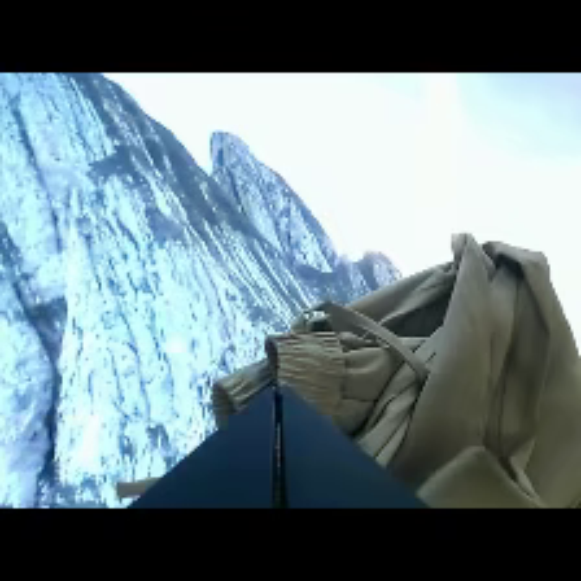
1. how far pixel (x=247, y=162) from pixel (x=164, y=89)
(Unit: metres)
0.081
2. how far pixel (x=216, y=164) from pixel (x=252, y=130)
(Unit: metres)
0.043
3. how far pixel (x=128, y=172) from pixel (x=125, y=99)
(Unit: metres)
0.055
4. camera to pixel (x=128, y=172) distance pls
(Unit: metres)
0.441
